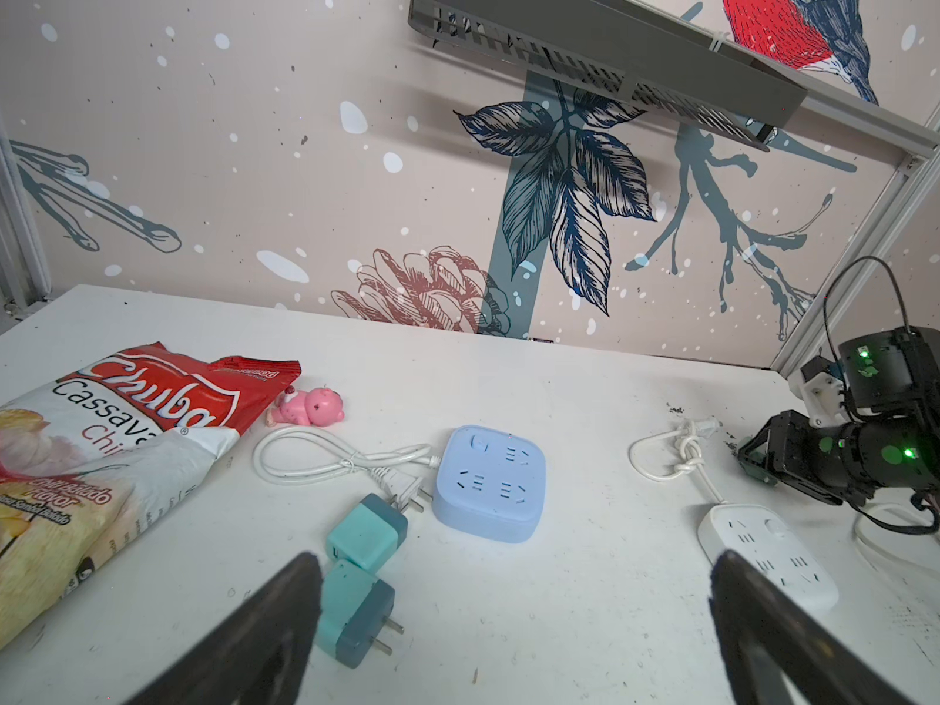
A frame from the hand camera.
To reach the blue cube socket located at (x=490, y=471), which way would the chips bag located at (x=83, y=459) need to slide across the image, right or left?
right
To reach the blue socket block located at (x=369, y=534), which way would the chips bag located at (x=83, y=459) need to slide across the image, right or left?
right
Would the fingertips go beyond being level with the blue socket block located at (x=369, y=534) if the gripper moved 6 cm the way it points? Write 1 for yes and 0 for no.
0
